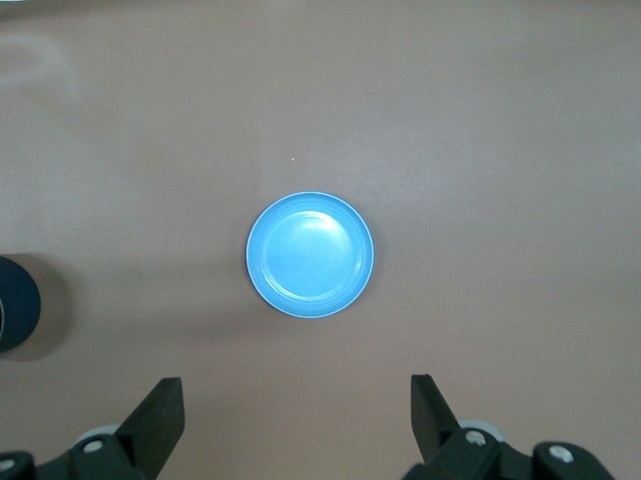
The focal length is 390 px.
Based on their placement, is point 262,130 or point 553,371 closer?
point 262,130

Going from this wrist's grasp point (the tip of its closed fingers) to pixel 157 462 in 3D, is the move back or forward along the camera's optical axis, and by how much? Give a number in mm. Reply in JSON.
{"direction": "back", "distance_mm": 40}

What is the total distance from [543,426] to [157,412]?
727 millimetres

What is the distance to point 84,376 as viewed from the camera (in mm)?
628

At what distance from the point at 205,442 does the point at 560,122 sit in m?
0.779

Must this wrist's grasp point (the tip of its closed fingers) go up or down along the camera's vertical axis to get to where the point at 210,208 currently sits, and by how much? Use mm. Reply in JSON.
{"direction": "up", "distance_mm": 112}

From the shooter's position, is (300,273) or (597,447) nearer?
(300,273)

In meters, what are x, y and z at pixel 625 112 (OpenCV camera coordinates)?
(0.483, -0.207, 0.614)

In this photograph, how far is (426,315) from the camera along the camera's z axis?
2.076ft

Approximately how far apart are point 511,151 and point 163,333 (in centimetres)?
63.2

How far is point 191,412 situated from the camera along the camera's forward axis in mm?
636

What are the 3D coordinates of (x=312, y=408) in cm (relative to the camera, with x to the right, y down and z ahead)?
(-1.7, 27.7, 64.0)

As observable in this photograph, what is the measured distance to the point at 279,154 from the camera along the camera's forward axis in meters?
0.609

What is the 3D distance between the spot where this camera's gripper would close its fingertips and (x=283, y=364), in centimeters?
49.4

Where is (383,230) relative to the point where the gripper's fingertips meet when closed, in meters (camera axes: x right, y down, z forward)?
(0.107, -0.078, 0.457)

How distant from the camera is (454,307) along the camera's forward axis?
24.92 inches

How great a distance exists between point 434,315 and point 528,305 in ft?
0.518

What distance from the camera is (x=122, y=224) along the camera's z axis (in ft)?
2.008

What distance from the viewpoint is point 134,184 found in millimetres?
608

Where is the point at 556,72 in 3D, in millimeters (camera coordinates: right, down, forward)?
(370, -268, 608)

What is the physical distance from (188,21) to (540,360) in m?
0.786

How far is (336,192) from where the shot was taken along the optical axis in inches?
24.21

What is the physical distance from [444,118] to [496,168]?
0.380 ft

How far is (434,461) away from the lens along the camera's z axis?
9.4 centimetres

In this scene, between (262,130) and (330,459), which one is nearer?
(262,130)
